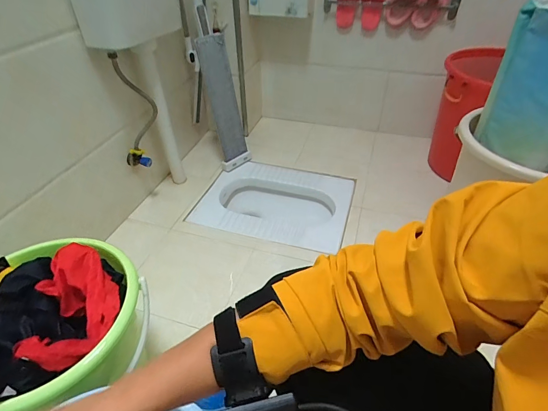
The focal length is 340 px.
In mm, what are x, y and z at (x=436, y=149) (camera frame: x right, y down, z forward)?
(566, -195, 1173)

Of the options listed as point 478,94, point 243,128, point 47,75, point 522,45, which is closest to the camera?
point 522,45

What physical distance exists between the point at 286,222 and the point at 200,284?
0.507 metres

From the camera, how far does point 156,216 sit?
1.146 m

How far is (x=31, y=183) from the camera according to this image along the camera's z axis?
855 mm

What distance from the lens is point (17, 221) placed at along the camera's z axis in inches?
32.15

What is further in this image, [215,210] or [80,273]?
[215,210]

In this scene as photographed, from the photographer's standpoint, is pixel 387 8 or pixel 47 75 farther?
pixel 387 8

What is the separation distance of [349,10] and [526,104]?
26.92 inches

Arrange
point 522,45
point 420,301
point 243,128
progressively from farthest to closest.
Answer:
point 243,128 → point 522,45 → point 420,301

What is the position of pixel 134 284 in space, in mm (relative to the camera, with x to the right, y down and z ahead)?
(-252, 143, 609)

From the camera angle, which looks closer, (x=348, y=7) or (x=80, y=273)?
(x=80, y=273)

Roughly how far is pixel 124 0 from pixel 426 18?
97.9 centimetres

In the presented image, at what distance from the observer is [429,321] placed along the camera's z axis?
0.234 metres

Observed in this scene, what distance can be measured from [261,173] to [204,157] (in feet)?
0.753

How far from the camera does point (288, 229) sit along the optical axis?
1.152 metres

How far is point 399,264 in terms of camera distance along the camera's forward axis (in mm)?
269

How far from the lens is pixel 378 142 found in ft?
4.668

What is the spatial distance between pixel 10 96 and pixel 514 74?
1.163 metres

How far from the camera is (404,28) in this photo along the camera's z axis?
3.881 feet

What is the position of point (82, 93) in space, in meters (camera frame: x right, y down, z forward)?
(-0.510, -0.297, 0.896)

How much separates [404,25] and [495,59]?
1.049ft

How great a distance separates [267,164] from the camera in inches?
53.59
